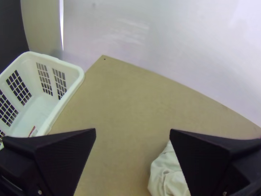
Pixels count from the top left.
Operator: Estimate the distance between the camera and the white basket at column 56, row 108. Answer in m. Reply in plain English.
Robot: It's 0.299 metres away.
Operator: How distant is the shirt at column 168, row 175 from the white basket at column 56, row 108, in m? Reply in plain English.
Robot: About 0.314 metres apart.
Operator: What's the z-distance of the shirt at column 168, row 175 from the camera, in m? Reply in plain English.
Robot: Approximately 0.199 metres.
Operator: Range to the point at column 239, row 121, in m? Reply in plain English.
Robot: I'd estimate 0.426 metres.
